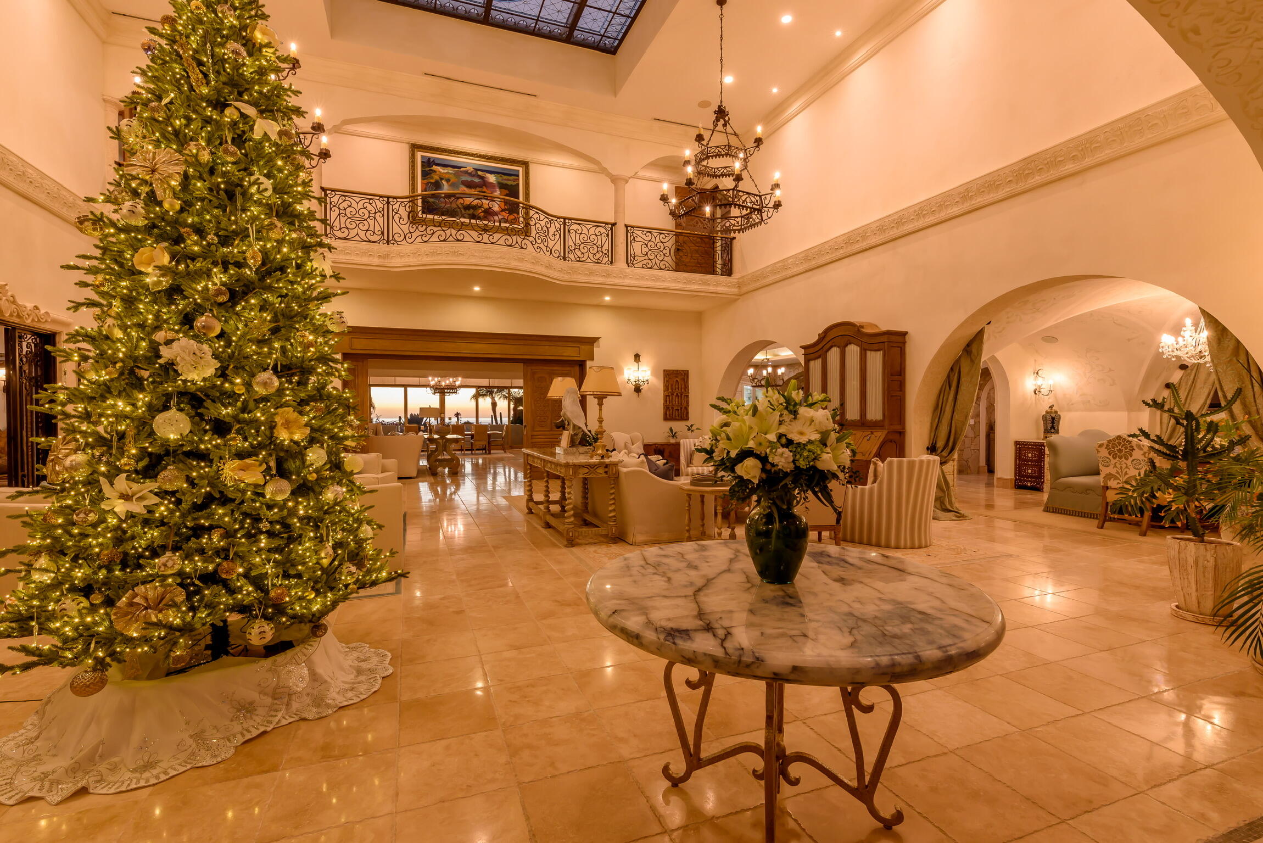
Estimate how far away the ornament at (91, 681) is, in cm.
182.8
